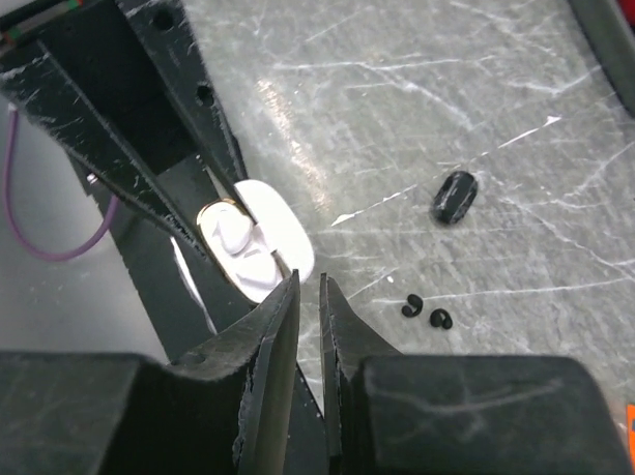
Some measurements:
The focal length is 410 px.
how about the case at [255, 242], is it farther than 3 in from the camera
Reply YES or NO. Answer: YES
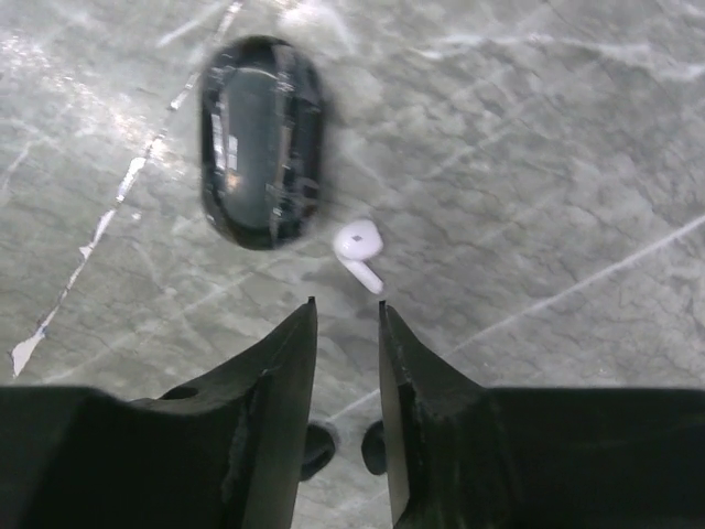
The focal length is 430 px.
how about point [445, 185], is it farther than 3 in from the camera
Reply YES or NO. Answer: YES
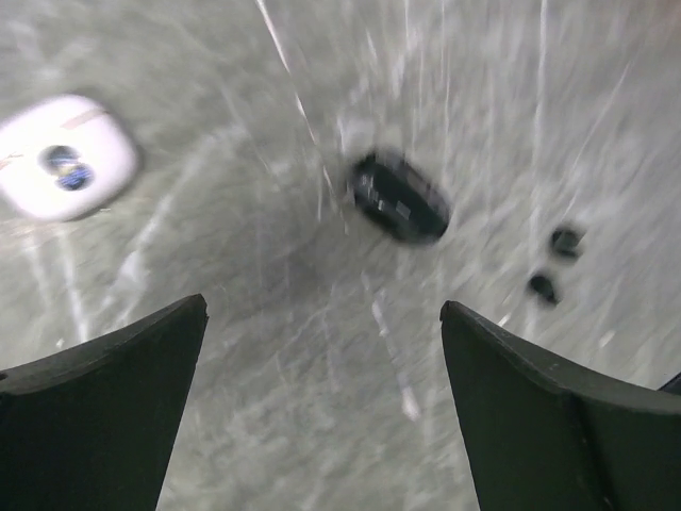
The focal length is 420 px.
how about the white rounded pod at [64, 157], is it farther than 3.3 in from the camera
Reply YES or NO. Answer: YES
